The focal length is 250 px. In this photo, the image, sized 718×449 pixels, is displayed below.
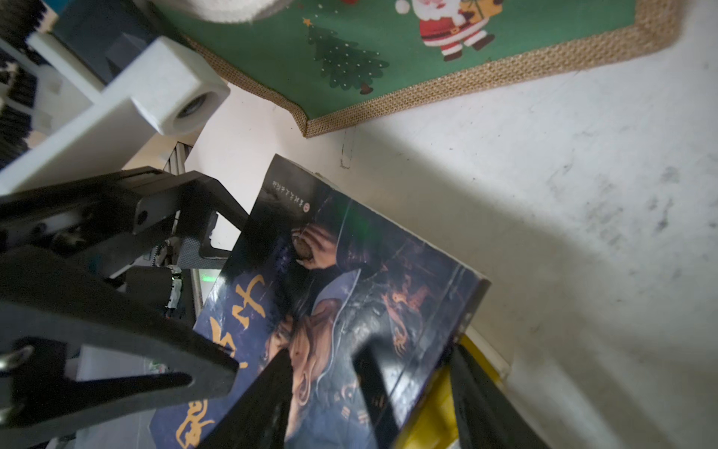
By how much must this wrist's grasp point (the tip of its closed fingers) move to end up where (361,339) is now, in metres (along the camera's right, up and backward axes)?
(-0.002, 0.002, -0.015)

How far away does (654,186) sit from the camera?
107mm

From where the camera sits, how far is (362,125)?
0.22 metres

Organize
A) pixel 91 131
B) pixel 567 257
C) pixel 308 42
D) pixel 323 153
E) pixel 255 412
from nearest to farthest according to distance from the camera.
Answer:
pixel 255 412, pixel 91 131, pixel 567 257, pixel 308 42, pixel 323 153

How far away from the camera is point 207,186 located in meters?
0.19

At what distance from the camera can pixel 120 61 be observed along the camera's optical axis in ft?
0.33

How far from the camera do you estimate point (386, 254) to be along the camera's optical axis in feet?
0.37

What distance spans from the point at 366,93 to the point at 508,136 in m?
0.11

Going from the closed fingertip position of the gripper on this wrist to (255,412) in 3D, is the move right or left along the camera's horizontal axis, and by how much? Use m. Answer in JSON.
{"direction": "left", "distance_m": 0.034}

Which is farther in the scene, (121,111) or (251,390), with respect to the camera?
(121,111)

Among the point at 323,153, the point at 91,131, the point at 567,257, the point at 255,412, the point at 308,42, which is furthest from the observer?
the point at 323,153

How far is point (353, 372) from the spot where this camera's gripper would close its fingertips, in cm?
1.9

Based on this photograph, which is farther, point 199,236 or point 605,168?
point 199,236

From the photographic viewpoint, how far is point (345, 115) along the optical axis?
0.23 metres

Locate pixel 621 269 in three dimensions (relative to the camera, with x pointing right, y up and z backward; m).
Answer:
(0.111, -0.020, -0.108)

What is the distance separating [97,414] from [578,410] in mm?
191

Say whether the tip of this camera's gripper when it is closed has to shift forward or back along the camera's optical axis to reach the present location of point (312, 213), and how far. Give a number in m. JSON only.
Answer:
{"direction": "forward", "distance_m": 0.046}

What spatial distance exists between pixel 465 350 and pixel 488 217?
0.262 ft

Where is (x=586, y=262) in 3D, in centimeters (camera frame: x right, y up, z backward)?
(10.2, -1.8, -11.5)

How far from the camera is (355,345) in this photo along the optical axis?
11.1cm

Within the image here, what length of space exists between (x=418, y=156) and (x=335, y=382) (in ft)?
0.45

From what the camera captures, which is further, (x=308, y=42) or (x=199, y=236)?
(x=199, y=236)

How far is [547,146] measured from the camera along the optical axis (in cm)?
13.3

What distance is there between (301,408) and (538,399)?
11.1 cm

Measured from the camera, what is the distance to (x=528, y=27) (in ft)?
0.42

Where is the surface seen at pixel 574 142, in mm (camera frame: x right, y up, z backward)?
(106, 36, -126)

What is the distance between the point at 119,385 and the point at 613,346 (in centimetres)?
20.1
